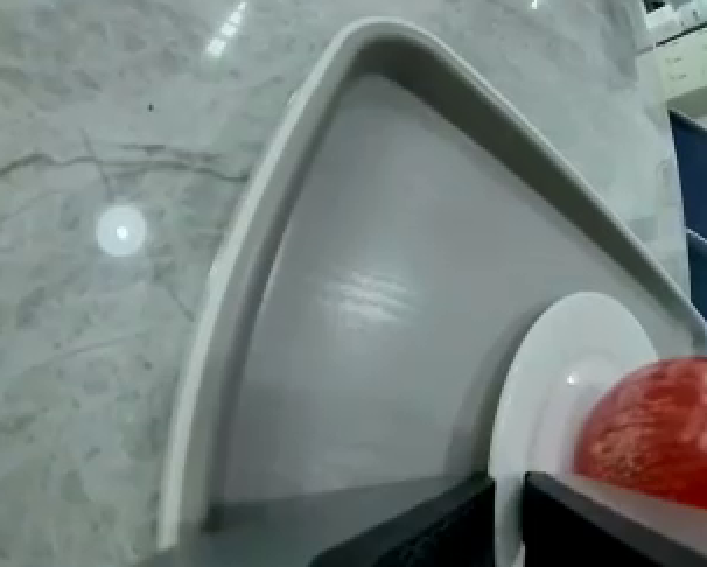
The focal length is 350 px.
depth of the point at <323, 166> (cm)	10.2
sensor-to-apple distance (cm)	7.6
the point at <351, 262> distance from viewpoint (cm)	10.1
